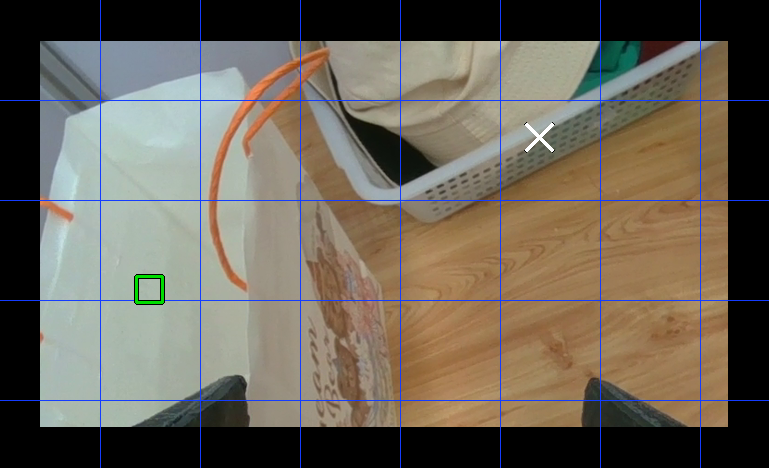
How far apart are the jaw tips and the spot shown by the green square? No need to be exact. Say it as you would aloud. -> thirty centimetres
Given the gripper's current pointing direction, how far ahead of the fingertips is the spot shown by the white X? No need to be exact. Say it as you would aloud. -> thirty-five centimetres
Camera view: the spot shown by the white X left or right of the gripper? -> right
